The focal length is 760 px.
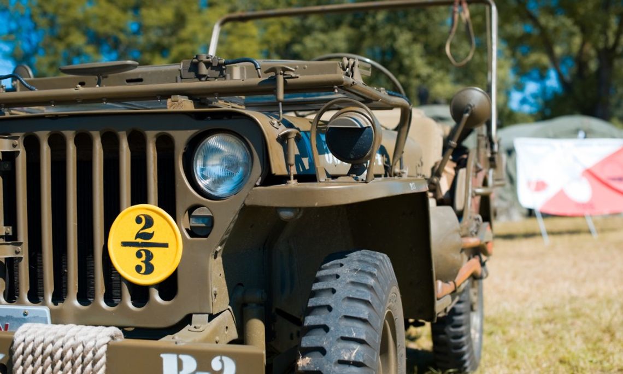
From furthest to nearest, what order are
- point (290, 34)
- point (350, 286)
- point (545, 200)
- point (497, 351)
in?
point (290, 34) > point (545, 200) > point (497, 351) > point (350, 286)

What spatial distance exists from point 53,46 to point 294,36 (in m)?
11.1

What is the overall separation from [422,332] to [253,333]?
3.98m

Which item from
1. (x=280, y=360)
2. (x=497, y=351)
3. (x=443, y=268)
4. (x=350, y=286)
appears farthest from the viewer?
(x=497, y=351)

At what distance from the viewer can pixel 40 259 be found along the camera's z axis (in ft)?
10.3

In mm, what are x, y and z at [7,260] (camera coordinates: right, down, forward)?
(-1245, 301, 3123)

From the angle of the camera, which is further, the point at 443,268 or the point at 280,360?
the point at 443,268

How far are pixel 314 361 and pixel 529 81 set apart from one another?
136 ft

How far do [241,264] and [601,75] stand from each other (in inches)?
943

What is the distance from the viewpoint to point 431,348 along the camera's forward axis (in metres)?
6.11

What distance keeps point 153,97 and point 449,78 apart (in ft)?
89.3

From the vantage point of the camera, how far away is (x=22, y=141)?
9.83 ft

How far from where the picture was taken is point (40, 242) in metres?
3.15

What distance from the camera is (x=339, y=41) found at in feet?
93.5

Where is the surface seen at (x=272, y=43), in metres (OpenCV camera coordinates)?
(-1.11, -4.08, 21.72)

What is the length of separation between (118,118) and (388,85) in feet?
77.0

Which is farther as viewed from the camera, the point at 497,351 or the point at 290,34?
the point at 290,34

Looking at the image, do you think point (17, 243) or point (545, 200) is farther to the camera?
point (545, 200)

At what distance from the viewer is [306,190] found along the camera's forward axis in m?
2.57

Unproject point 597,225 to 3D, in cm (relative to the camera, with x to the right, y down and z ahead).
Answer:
(612, 83, 1636)

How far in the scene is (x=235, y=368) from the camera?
2.48 metres

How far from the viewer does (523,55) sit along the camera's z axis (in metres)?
29.0

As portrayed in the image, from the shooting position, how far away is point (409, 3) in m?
5.62
